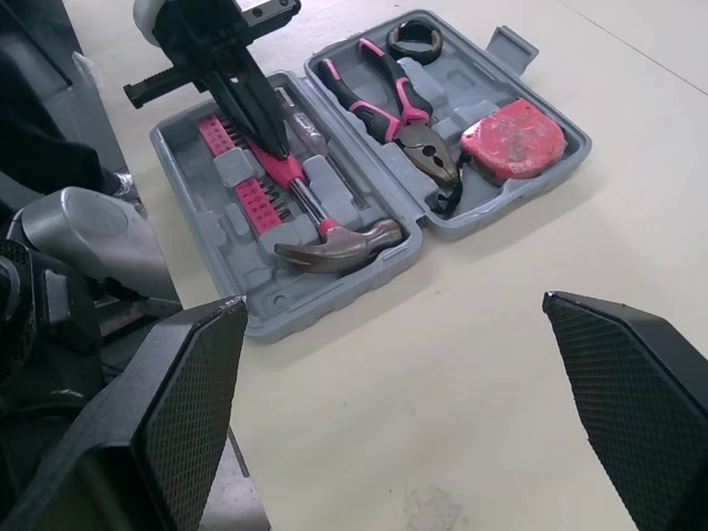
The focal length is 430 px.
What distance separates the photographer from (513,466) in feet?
0.682

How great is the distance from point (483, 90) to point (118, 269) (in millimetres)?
359

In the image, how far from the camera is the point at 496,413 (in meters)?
0.221

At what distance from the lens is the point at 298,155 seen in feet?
1.014

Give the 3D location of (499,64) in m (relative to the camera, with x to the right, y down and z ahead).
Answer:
(0.107, -0.146, 0.317)

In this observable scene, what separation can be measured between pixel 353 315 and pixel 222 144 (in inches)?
6.31

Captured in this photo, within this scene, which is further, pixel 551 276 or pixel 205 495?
pixel 551 276

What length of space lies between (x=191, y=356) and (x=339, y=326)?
18.4 centimetres

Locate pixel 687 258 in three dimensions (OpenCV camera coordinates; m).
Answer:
(0.196, -0.004, 0.252)

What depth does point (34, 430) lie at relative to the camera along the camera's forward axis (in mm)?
279

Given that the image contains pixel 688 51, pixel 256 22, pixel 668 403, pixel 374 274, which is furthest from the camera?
pixel 688 51

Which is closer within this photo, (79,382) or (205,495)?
(205,495)

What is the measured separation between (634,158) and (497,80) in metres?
0.109

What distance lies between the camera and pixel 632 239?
26.1 cm

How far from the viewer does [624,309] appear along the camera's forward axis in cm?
8.1

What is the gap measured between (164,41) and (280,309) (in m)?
0.179

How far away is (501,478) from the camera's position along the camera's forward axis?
0.675 ft

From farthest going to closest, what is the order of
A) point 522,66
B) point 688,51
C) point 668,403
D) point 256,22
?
point 688,51, point 522,66, point 256,22, point 668,403

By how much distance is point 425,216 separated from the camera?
0.868 ft

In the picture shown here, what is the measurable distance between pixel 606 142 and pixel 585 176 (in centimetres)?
3.7

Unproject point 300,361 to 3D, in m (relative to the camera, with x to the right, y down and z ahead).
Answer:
(-0.030, 0.054, 0.245)

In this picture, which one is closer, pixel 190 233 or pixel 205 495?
pixel 205 495

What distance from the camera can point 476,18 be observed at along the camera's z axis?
388mm
